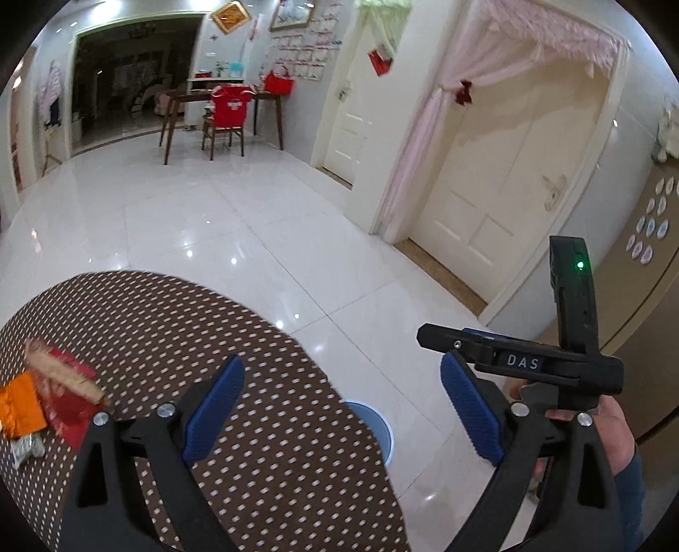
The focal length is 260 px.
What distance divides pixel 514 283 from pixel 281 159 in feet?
8.909

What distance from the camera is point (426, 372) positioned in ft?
3.895

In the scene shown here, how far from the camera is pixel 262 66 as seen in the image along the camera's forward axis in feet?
8.891

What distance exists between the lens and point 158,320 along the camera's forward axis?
0.223 m

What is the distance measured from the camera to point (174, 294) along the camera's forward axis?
252mm

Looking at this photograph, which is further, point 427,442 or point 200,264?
point 200,264

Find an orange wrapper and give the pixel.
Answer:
(21,408)

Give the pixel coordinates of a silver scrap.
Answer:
(26, 450)

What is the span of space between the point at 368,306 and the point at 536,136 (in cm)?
149.0

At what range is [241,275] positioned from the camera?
1.321 meters

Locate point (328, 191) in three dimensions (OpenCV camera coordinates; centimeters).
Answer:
(-14.2, -88.5, 238.3)

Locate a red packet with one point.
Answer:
(68, 408)

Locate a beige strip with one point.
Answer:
(64, 374)

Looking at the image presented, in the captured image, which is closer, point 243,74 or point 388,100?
point 388,100

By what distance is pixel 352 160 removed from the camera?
2.498 meters

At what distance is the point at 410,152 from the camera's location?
1500mm

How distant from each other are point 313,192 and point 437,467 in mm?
2249

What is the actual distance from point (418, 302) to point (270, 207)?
50.62 inches

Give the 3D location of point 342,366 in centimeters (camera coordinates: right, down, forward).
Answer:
(-0.6, 35.7, 110.0)

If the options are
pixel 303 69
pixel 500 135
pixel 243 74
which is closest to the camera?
pixel 500 135

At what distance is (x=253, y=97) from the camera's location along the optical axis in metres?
2.301

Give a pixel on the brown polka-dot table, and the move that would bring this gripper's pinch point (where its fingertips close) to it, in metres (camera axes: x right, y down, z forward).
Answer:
(263, 425), offset (-0.067, 0.083, 0.059)
